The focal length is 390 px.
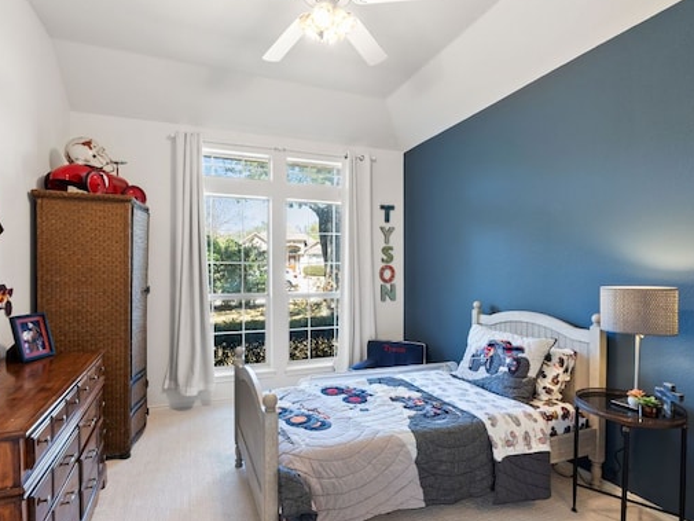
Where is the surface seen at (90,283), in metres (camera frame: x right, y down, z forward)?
(-1.82, 0.17, 2.65)

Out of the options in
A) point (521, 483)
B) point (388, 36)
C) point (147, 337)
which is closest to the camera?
point (521, 483)

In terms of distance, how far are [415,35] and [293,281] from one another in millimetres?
2630

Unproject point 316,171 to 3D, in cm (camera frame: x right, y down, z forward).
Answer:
(-36, -103, 449)

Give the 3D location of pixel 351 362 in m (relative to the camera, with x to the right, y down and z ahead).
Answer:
(0.04, 1.16, 4.33)

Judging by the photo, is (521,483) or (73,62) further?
(73,62)

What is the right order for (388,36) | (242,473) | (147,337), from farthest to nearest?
(147,337)
(388,36)
(242,473)

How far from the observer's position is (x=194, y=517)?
6.83 ft

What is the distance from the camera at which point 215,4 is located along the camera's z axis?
8.80 feet

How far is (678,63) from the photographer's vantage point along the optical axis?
2193mm

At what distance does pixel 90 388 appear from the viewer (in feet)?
6.60

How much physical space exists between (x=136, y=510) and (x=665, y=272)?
10.8 feet

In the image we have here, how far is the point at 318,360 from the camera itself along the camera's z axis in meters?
4.50

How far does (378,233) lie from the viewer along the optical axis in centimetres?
466

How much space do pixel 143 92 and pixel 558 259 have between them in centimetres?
376

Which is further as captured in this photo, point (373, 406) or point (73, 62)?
point (73, 62)

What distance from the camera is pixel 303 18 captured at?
2.07m

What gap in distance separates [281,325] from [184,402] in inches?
48.5

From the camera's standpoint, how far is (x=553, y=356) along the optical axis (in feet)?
8.55

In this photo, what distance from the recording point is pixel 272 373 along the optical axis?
13.7 ft

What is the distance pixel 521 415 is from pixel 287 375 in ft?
8.70

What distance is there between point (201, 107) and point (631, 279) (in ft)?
12.3
